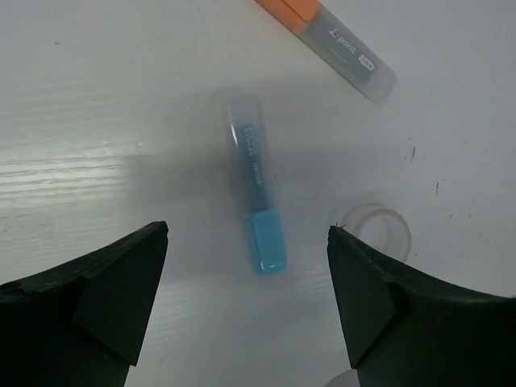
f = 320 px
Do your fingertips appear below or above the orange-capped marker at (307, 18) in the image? The fingertips appear below the orange-capped marker at (307, 18) in the image.
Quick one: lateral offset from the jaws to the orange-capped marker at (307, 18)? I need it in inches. For the orange-capped marker at (307, 18): 1.4 in to the right.
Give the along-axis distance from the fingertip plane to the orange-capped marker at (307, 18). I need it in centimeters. 12.1 cm ahead.
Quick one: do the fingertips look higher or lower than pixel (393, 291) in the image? The fingertips are higher in the image.
